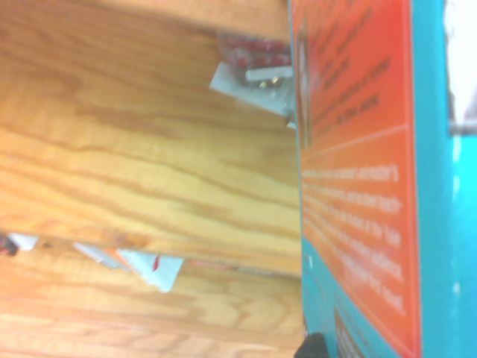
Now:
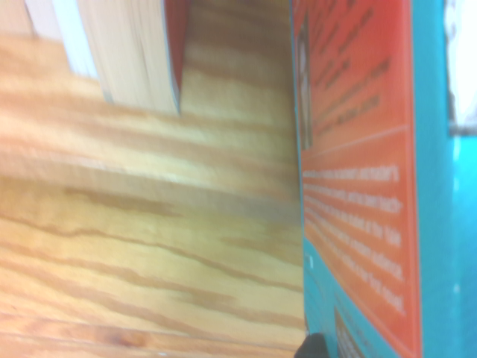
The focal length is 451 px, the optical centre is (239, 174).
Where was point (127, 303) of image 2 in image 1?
[132, 210]
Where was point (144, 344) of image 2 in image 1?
[146, 244]
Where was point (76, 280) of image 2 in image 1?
[84, 188]
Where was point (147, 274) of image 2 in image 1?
[150, 187]
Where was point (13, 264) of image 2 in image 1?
[27, 172]
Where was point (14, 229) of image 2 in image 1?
[28, 142]
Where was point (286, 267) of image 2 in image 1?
[281, 187]
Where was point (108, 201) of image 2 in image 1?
[114, 122]
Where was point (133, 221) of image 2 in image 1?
[138, 141]
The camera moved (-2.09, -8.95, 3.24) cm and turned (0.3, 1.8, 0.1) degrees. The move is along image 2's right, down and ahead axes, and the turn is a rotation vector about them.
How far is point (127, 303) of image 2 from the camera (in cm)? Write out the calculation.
Match in image 1: (132, 210)
Lens distortion: small
With the camera's turn undone = (132, 210) rotated by (-0.3, -1.8, -0.1) degrees = (117, 213)
Disparity in y = 213 − 303 = -90 px
Pixels from centre = 213 − 174 = 39 px
Depth = (focal length × move down − pixels from centre × move ahead) / disparity = (451 × (-8.95) − 39 × 3.24) / (-90) = (-4036.45 − 126.36) / (-90) = -4162.81 / (-90) = 46.3 cm
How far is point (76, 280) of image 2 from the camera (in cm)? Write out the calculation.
Match in image 1: (84, 188)
Lens distortion: small
With the camera's turn undone = (84, 188) rotated by (-0.3, -1.8, -0.1) degrees = (68, 191)
Disparity in y = 191 − 280 = -89 px
Pixels from centre = 191 − 174 = 17 px
Depth = (focal length × move down − pixels from centre × move ahead) / disparity = (451 × (-8.95) − 17 × 3.24) / (-89) = (-4036.45 − 55.08) / (-89) = -4091.53 / (-89) = 46.0 cm
